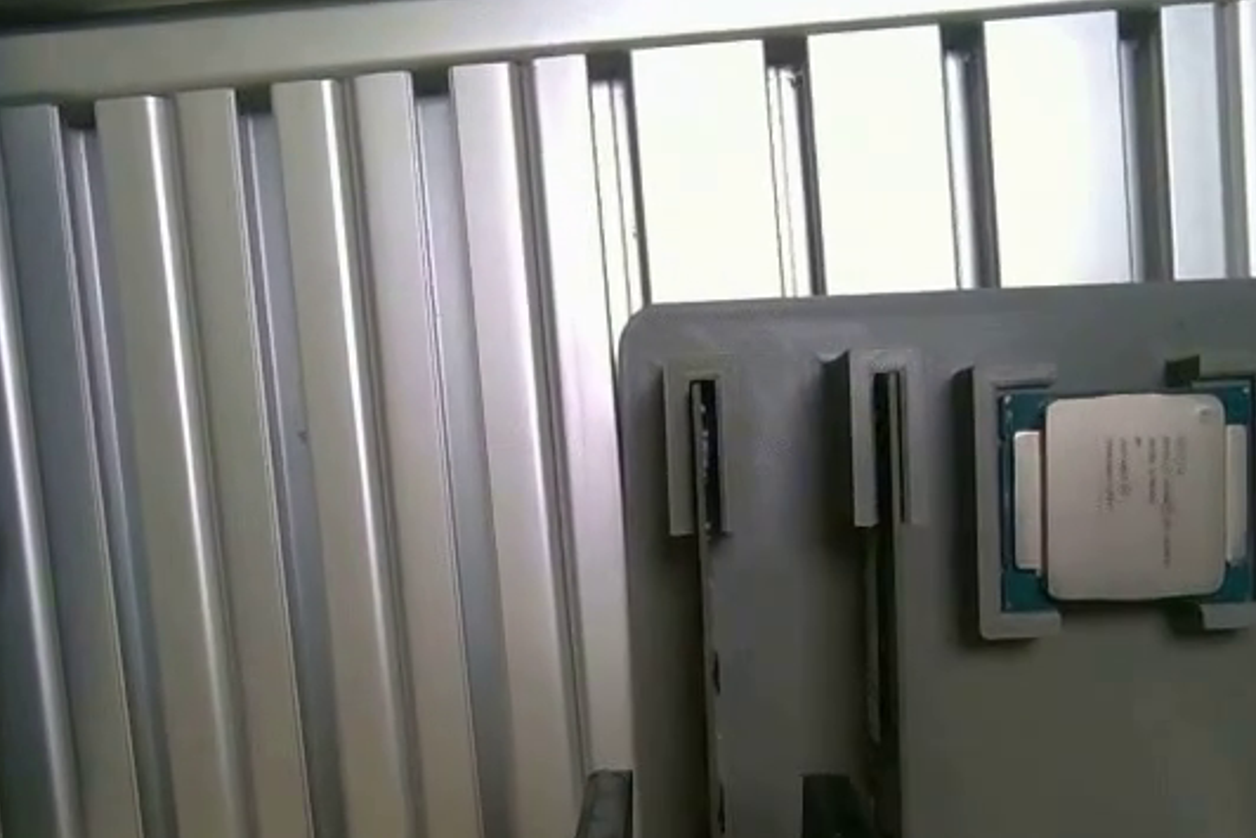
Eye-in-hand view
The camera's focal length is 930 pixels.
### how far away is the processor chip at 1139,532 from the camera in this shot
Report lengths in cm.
19.1

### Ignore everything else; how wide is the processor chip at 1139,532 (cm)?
3.8

